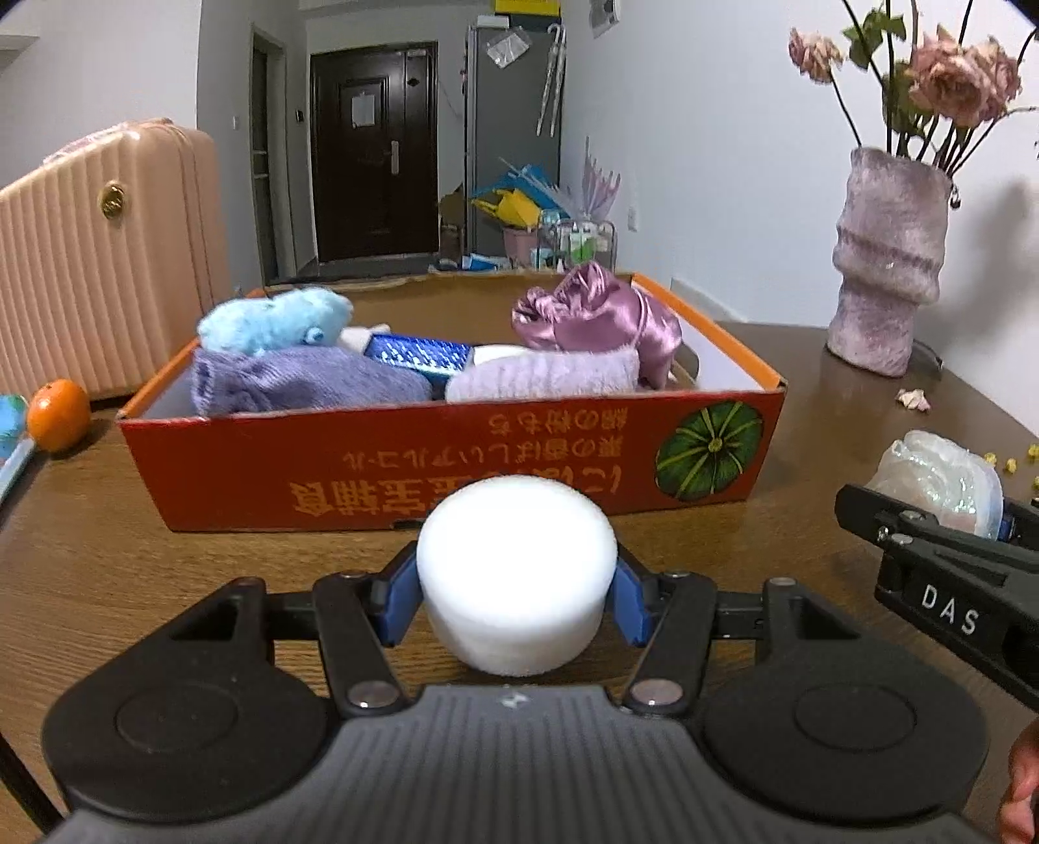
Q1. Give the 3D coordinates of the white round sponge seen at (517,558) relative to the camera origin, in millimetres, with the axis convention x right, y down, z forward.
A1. (0, 32, 122)

